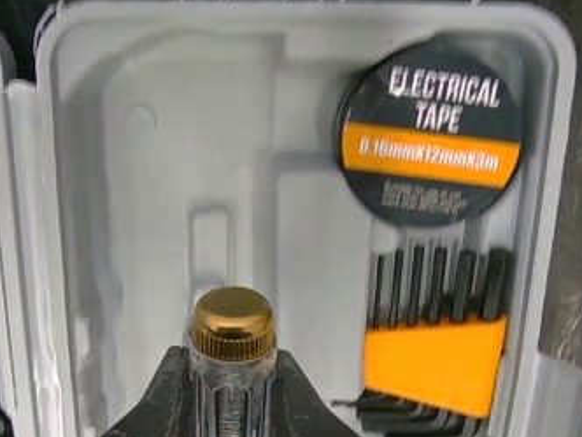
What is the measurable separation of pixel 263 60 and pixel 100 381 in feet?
0.32

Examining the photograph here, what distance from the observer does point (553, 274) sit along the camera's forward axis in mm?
195

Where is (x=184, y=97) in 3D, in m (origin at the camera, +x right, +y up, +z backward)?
(-0.027, 0.031, -0.177)

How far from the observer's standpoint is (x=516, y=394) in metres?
0.18

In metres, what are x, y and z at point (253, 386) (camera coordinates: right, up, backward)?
(-0.006, -0.028, -0.113)

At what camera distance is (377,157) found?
0.550 ft

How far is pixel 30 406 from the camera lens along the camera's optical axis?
17.6 centimetres

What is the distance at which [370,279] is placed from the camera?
0.580 feet

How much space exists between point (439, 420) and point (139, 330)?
0.09 meters

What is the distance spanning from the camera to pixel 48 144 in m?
0.16

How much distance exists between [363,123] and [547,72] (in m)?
0.04

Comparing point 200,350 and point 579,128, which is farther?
point 579,128

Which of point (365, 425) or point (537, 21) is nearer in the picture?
point (537, 21)

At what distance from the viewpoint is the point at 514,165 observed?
0.17 meters

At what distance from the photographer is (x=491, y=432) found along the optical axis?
0.19 m

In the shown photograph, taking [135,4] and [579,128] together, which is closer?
[135,4]

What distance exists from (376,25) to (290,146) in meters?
0.04
